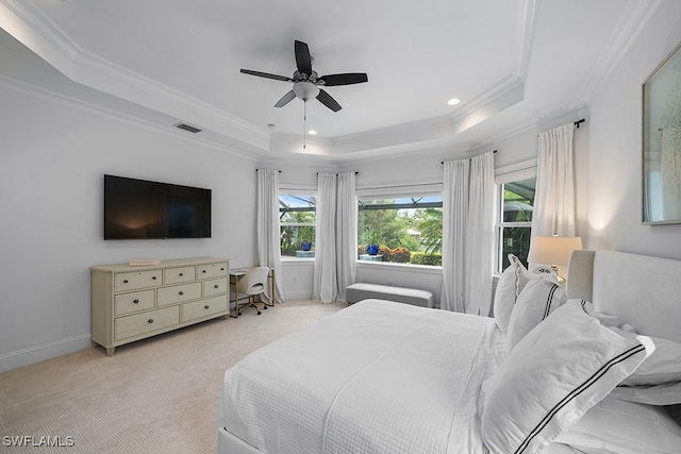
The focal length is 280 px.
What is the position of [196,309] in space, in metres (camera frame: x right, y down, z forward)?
(-1.84, 1.06, 3.58)

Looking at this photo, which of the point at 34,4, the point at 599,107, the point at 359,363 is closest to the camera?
the point at 359,363

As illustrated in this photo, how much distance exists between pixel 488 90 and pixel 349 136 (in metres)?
2.12

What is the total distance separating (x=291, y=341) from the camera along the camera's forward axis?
5.54ft

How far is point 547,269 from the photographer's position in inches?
97.9

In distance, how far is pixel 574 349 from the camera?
0.85m

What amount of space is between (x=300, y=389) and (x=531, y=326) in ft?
3.79

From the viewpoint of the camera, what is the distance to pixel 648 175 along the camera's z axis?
147cm

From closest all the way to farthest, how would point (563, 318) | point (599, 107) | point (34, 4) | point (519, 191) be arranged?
point (563, 318)
point (34, 4)
point (599, 107)
point (519, 191)

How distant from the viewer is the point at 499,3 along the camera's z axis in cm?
187

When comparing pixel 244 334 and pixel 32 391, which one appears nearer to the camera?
pixel 32 391

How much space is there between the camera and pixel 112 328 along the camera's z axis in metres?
2.80

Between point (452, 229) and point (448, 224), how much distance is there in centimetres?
9

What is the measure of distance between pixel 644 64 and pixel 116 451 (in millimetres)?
3756

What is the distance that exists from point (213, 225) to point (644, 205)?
452cm

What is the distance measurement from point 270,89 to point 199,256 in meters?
2.54

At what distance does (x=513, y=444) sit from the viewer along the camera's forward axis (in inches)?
34.1

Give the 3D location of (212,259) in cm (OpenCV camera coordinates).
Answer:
(-174, 45, 380)

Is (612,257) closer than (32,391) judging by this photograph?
Yes

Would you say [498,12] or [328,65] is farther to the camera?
[328,65]

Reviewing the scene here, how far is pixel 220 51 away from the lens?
95.3 inches

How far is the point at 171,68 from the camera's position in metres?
2.67

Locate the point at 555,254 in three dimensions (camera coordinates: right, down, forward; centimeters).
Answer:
(187, 24, 243)
